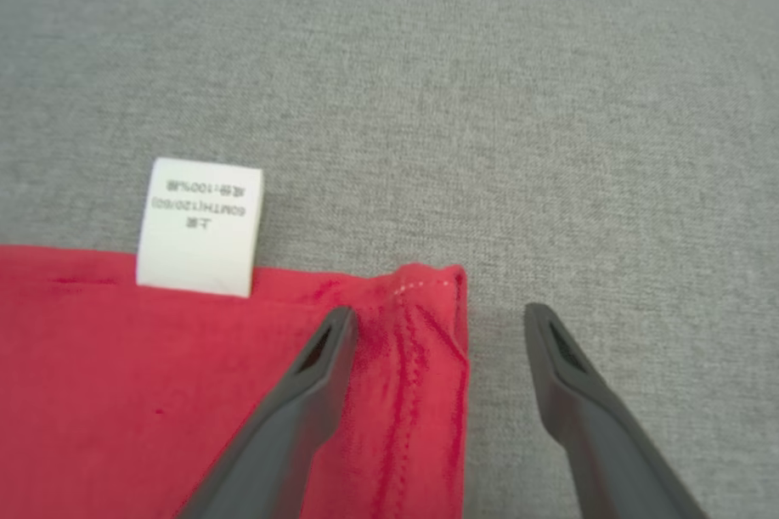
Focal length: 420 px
### Say the garment located at (77, 380) is blown leftward. Does it drift toward the middle or the edge of the image?
the edge

### Would pulling the garment located at (77, 380) to the right bring it closer to the centre of the photo?
yes

